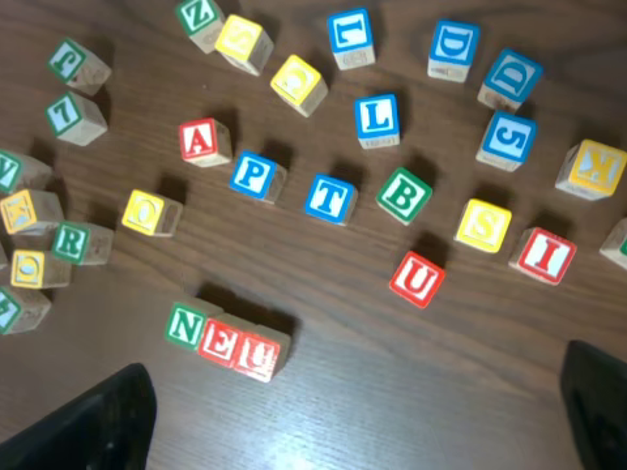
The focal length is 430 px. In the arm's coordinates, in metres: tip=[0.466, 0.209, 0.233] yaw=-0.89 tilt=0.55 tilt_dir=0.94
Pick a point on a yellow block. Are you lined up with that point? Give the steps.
Yellow block: at (485, 221)
Going straight down, the gripper lands at: (393, 309)
Gap right in the picture ≈ 0.064 m
Gap up in the picture ≈ 0.064 m
Picture right, in the arm's axes = (cos(yaw), sin(yaw)) = (cos(-0.89), sin(-0.89)) = (0.629, -0.777)
Picture up, in the arm's axes = (-sin(yaw), cos(yaw)) = (0.777, 0.629)
Move = gap right · picture right + gap up · picture up = 0.064 · (0.629, -0.777) + 0.064 · (0.777, 0.629) = (0.090, -0.009) m
Goal = tip + move = (0.466, 0.209) + (0.090, -0.009) = (0.556, 0.200) m
Length of the move = √(0.090² + (-0.009)²) = 0.090 m
Lined up (within 0.02 m)? 0.090 ≥ 0.02, so no
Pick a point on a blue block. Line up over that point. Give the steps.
Blue block: at (514, 73)
Going straight down, the gripper lands at: (393, 309)
Gap right in the picture ≈ 0.086 m
Gap up in the picture ≈ 0.165 m
Picture right, in the arm's axes = (cos(yaw), sin(yaw)) = (cos(-0.89), sin(-0.89)) = (0.629, -0.777)
Picture up, in the arm's axes = (-sin(yaw), cos(yaw)) = (0.777, 0.629)
Move = gap right · picture right + gap up · picture up = 0.086 · (0.629, -0.777) + 0.165 · (0.777, 0.629) = (0.182, 0.037) m
Goal = tip + move = (0.466, 0.209) + (0.182, 0.037) = (0.648, 0.246) m
Length of the move = √(0.182² + 0.037²) = 0.186 m
Already lined up (within 0.02 m)? 0.186 ≥ 0.02, so no
